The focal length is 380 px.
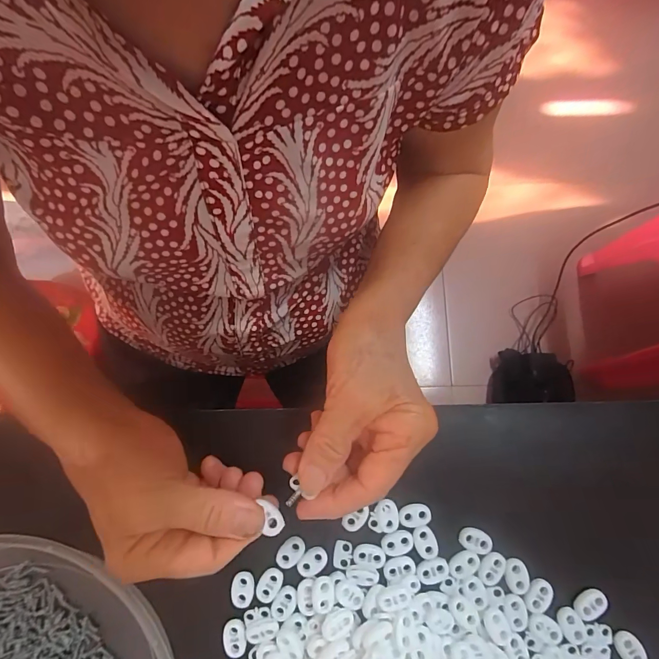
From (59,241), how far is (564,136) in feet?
7.263

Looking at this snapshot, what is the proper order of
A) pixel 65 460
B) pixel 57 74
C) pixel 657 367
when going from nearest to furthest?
pixel 57 74 < pixel 65 460 < pixel 657 367

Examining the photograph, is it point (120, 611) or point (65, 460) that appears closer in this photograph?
point (65, 460)

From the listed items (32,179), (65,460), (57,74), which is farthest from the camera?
(32,179)

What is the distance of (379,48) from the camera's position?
203 millimetres

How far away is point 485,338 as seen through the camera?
1.119 m

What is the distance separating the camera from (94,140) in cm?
20.3

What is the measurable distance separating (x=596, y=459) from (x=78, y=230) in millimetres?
413

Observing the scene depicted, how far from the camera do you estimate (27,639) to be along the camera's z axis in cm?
24.3

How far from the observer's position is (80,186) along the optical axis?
224 mm

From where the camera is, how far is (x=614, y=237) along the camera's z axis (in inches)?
42.66

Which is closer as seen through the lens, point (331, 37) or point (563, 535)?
point (331, 37)

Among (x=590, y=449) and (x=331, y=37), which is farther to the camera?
(x=590, y=449)

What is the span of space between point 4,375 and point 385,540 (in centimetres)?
27.4

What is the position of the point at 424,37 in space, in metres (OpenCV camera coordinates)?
(0.048, -0.148, 0.209)

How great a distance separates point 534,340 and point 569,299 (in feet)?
0.678

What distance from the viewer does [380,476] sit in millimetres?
193

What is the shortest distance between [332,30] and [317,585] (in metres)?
0.317

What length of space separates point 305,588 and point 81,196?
0.944ft

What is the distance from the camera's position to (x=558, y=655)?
0.244 metres

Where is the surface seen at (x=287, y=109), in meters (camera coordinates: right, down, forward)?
(-0.022, -0.113, 0.208)

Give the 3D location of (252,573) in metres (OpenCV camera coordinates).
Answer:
(-0.055, 0.172, 0.258)

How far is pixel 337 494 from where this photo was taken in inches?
7.92
